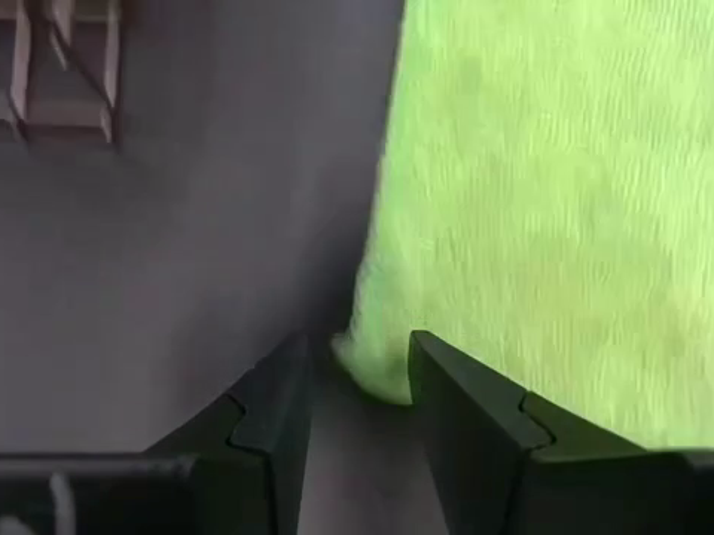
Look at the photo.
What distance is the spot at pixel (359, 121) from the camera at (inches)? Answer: 4.9
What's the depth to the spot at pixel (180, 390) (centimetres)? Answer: 12.4
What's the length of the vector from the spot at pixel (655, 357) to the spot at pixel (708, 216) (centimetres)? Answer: 3.7
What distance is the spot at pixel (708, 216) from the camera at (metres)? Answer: 0.125
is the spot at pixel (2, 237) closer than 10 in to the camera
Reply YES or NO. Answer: YES
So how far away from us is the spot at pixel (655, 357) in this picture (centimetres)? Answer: 12.4
